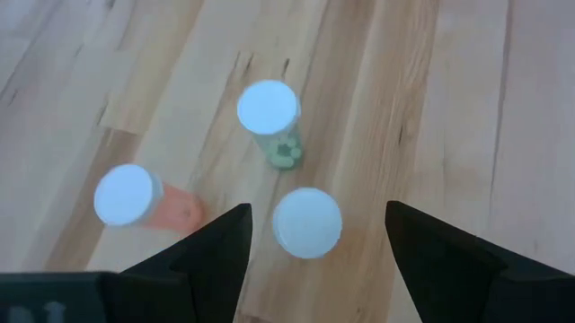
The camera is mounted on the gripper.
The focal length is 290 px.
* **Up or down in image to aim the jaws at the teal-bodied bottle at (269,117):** up
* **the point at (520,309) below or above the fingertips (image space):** below
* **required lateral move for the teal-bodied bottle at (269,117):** left
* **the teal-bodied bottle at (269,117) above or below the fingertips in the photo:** above
